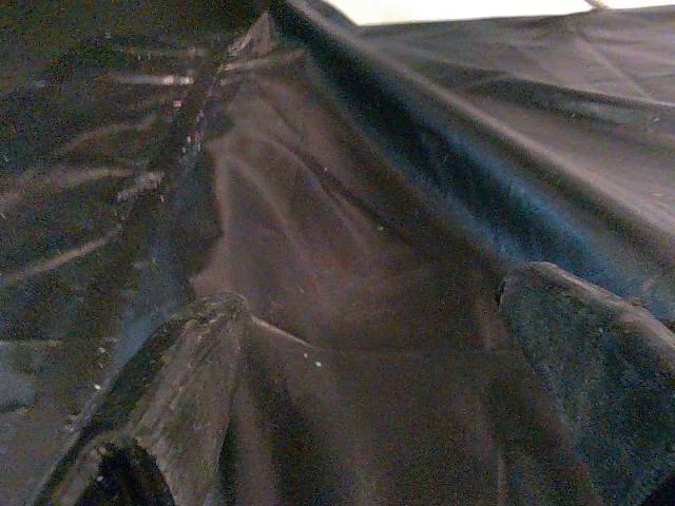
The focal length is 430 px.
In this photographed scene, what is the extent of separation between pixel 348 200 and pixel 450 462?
0.391 ft

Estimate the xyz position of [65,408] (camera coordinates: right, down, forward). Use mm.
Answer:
(-66, 37, 101)

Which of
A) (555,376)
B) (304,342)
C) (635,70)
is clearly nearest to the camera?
(555,376)

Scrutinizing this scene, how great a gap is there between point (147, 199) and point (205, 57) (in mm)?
152

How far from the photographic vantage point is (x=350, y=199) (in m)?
0.20

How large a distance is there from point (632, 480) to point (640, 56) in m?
0.31

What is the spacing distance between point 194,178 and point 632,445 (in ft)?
0.53

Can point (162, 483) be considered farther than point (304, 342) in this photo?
No

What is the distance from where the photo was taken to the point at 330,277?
0.16m

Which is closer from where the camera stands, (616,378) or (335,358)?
(616,378)

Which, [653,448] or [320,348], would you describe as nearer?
[653,448]

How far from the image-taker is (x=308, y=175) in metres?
0.20

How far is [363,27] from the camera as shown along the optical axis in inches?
12.58

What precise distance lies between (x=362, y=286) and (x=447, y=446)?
0.07 m

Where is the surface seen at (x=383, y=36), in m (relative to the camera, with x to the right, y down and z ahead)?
(0.028, -0.155, 0.311)

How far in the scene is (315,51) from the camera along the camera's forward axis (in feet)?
0.92

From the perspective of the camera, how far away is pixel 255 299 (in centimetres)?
13.8

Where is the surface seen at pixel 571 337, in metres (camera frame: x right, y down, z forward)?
(0.041, 0.016, 0.078)

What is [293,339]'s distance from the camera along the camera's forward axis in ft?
0.42

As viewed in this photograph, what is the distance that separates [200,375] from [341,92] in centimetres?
21.8

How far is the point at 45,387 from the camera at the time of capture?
104mm

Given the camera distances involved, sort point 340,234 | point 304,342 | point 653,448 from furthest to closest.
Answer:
point 340,234 > point 304,342 > point 653,448

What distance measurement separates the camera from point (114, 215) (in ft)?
0.50
